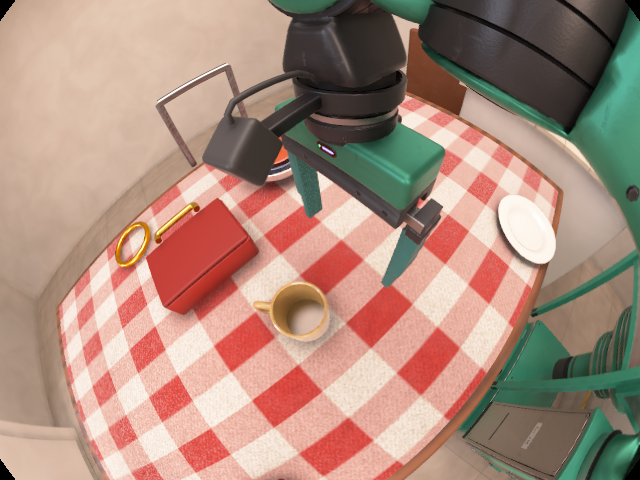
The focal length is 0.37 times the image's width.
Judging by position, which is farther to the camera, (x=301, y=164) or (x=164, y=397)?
(x=164, y=397)

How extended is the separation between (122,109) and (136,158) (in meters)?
0.554

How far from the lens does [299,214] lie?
1.497ft

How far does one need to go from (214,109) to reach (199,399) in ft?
8.563

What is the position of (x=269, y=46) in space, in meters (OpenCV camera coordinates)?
(-0.556, -2.132, 1.913)

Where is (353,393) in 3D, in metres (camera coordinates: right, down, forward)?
(0.049, 0.224, 0.288)

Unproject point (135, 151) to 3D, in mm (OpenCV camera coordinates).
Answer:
(-1849, -887, 1710)

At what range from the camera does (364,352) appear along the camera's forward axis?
12.53 inches

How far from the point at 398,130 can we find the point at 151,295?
52.1 centimetres

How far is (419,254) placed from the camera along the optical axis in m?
0.388

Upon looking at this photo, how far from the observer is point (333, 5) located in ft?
0.197

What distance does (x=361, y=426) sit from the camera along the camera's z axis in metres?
0.260

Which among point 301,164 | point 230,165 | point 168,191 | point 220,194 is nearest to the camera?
point 230,165

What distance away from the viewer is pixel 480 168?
1.576 feet

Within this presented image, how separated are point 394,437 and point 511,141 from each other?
0.944 m

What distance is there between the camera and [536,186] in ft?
1.439

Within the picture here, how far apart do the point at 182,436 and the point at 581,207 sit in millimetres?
1290

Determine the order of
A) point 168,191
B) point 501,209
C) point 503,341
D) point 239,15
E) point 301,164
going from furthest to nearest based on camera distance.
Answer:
point 239,15 > point 168,191 > point 501,209 > point 503,341 > point 301,164

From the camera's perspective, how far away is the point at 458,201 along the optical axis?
1.430 feet

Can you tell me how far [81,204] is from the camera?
58.85 inches

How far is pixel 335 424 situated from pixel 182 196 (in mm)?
601

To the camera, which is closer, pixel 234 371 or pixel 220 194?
pixel 234 371

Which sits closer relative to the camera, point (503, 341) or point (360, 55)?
point (360, 55)
